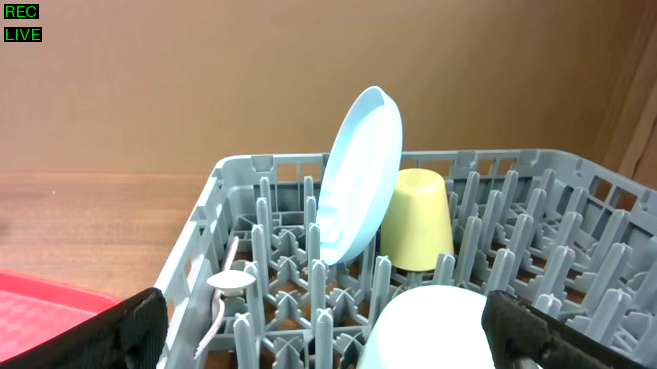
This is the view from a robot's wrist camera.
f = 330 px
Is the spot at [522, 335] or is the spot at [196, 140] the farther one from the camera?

the spot at [196, 140]

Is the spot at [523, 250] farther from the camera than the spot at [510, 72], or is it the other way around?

the spot at [510, 72]

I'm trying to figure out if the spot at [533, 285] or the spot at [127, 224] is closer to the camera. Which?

the spot at [533, 285]

